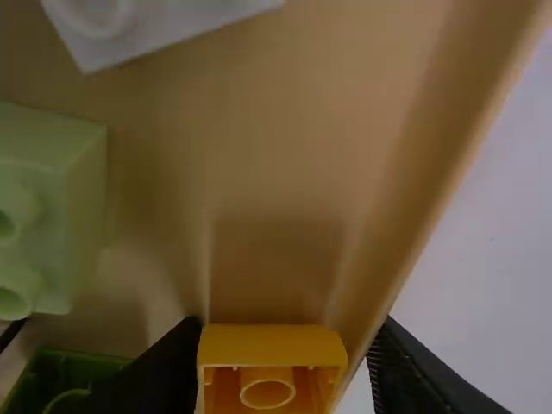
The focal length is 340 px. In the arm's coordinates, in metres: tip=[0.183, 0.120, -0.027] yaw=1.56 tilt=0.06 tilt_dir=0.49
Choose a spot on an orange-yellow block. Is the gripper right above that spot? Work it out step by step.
Orange-yellow block: at (272, 345)
Where the gripper would land: (285, 332)
Error right in the picture: about -0.003 m
Error up in the picture: about 0.016 m (measured parallel to the ground, though from here the point appears below the landing spot)
Picture right, in the arm's axes = (cos(yaw), sin(yaw)) = (cos(1.56), sin(1.56)) = (0.011, 1.000)
Picture up, in the arm's axes = (-sin(yaw), cos(yaw)) = (-1.000, 0.011)
Move = error right * picture right + error up * picture up = -0.003 * (0.011, 1.000) + 0.016 * (-1.000, 0.011) = (-0.016, -0.003) m
Goal = tip + move = (0.183, 0.120) + (-0.016, -0.003) = (0.167, 0.117) m
Length of the move = sqrt((-0.016)^2 + (-0.003)^2) = 0.016 m
Lined up (within 0.02 m)? 0.016 < 0.02, so yes
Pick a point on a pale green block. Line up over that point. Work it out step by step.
Pale green block: at (61, 207)
Where the gripper would land: (285, 332)
Error right in the picture: about -0.033 m
Error up in the picture: about 0.054 m
Picture right, in the arm's axes = (cos(yaw), sin(yaw)) = (cos(1.56), sin(1.56)) = (0.011, 1.000)
Picture up, in the arm's axes = (-sin(yaw), cos(yaw)) = (-1.000, 0.011)
Move = error right * picture right + error up * picture up = -0.033 * (0.011, 1.000) + 0.054 * (-1.000, 0.011) = (-0.054, -0.032) m
Goal = tip + move = (0.183, 0.120) + (-0.054, -0.032) = (0.129, 0.088) m
Length of the move = sqrt((-0.054)^2 + (-0.032)^2) = 0.063 m
Lined up already (within 0.02 m)? 0.063 >= 0.02, so no
